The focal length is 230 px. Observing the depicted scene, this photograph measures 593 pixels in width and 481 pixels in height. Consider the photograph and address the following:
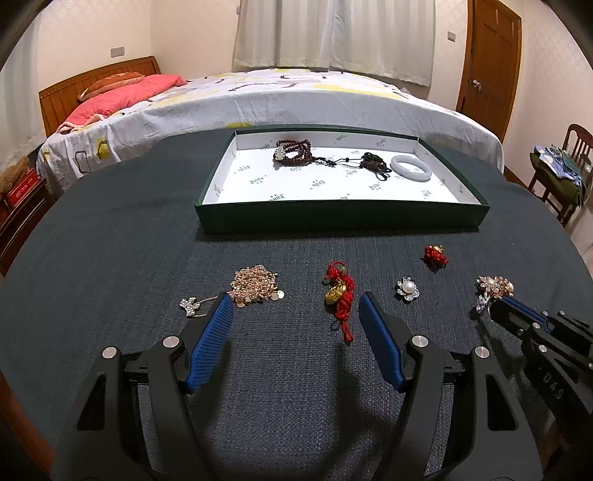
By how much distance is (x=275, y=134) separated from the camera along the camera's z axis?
342 mm

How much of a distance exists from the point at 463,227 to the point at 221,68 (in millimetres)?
2145

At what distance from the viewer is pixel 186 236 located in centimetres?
21.0

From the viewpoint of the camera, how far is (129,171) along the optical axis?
327mm

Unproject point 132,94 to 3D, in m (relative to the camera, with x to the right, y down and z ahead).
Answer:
(-0.900, -0.792, 0.816)

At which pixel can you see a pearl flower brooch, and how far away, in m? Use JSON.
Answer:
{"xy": [408, 290], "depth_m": 0.162}

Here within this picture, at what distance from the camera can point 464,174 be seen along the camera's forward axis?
1.166 ft

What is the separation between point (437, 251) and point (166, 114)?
0.73 metres

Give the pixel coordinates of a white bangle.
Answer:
(411, 167)

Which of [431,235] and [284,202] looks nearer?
[284,202]

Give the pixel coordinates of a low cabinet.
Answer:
(23, 207)

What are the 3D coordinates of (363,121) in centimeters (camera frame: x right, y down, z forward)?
(17.0, -29.9, 51.2)

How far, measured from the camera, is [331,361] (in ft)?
0.43

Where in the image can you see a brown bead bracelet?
[293, 149]

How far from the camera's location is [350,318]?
0.15 metres

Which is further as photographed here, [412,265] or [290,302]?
[412,265]

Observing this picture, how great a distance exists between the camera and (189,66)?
1.46 metres

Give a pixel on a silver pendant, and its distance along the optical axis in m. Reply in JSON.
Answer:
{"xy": [191, 306], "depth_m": 0.153}

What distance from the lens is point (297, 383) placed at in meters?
0.12

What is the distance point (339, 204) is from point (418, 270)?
9.3 cm

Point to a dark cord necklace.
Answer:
(370, 162)

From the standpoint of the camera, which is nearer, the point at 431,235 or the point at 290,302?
the point at 290,302

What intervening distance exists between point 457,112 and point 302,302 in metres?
2.44
